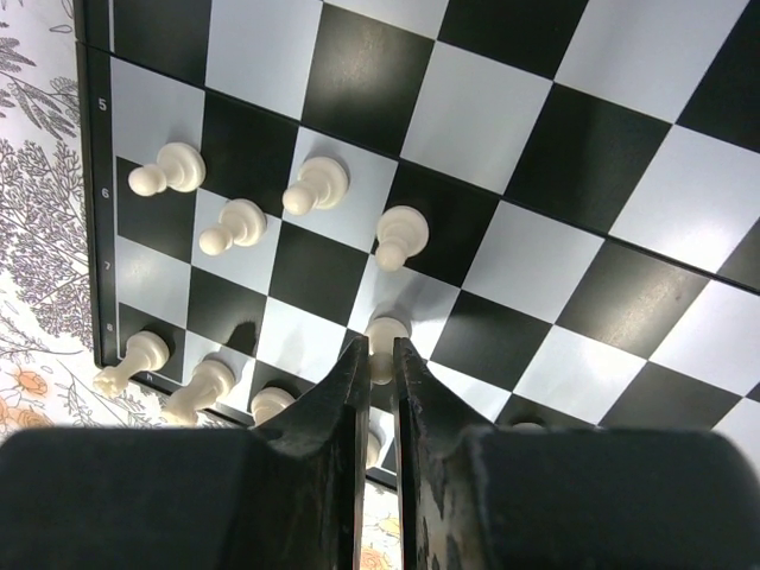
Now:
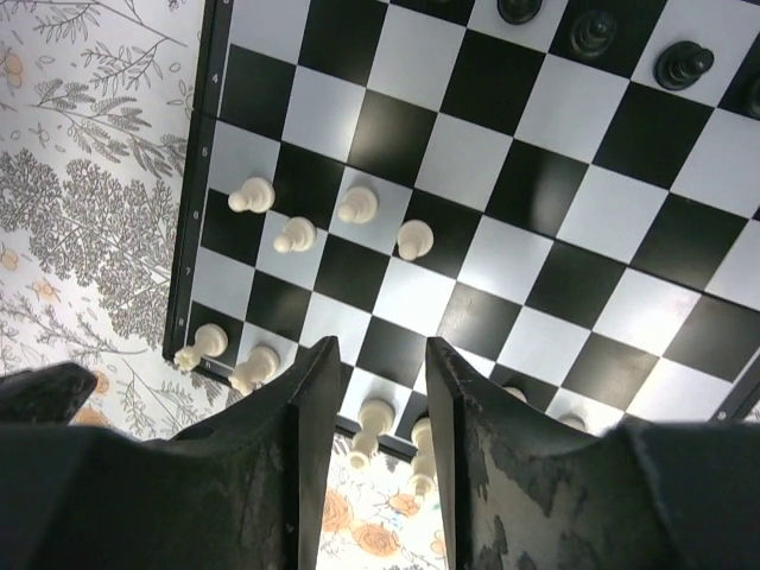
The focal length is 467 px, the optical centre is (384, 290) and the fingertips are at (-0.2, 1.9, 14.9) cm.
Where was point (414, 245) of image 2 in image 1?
[400, 242]
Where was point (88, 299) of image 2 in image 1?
[4, 291]
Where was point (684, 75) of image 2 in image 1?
out of view
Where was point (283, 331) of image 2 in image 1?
[234, 344]
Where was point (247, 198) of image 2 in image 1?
[158, 177]
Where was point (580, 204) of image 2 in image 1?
[650, 186]
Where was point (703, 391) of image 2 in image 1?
out of view
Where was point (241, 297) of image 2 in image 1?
[178, 300]
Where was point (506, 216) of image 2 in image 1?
[535, 202]
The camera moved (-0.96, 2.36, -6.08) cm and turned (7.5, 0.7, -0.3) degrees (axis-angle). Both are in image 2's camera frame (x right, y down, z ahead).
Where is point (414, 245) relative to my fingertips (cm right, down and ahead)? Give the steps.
Match in image 1: (400, 242)
Lens distortion: small
Corrected for the turn = (400, 242) rotated by (-7.5, -0.7, 0.3) degrees = (394, 303)
Shift in y = 303 - 245 = 58 px
Pixels from centre = 303 - 290 = 13 px
Depth = (focal length × move down - pixels from centre × move ahead) / shift = (467 × 2.36 - 13 × (-6.08)) / 58 = (1102.12 - (-79.04)) / 58 = 1181.16 / 58 = 20.4 cm
Right of the camera = (x - centre x) × depth / focal length = (414 - 384) × 20.4 / 467 = 1.3 cm
Down from the camera = (y - centre y) × depth / focal length = (245 - 290) × 20.4 / 467 = -2.0 cm
Offset = (right, down, depth) - fingertips = (1.3, -2.0, 20.4) - (-0.2, 1.9, 14.9) = (1.5, -3.9, 5.5) cm
Between the fingers? no
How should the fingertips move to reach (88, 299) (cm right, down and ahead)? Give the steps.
Match in image 1: (4, 291)
Lens distortion: small
Corrected for the turn = (4, 291) rotated by (-7.5, -0.7, 0.3) degrees = (-9, 351)
Shift in x = -9 - 88 = -97 px
Pixels from centre = -9 - 384 = -393 px
Depth = (focal length × move right - pixels from centre × move ahead) / shift = (467 × (-0.96) - (-393) × (-6.08)) / (-97) = (-448.32 - 2389.44) / (-97) = -2837.76 / (-97) = 29.3 cm
Right of the camera ≈ -18.8 cm
Down from the camera ≈ 0.6 cm
Offset = (right, down, depth) - fingertips = (-18.8, 0.6, 29.3) - (-0.2, 1.9, 14.9) = (-18.6, -1.3, 14.4) cm
Between the fingers? no
